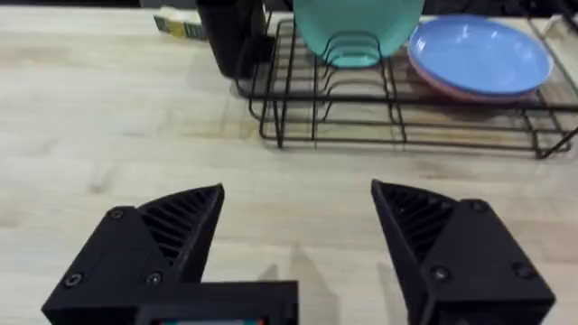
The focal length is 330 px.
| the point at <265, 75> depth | 0.488 m |
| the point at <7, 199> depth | 0.374 m |
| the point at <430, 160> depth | 0.398 m |
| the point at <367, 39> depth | 0.486 m |
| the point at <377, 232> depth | 0.344 m |
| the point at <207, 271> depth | 0.324 m |
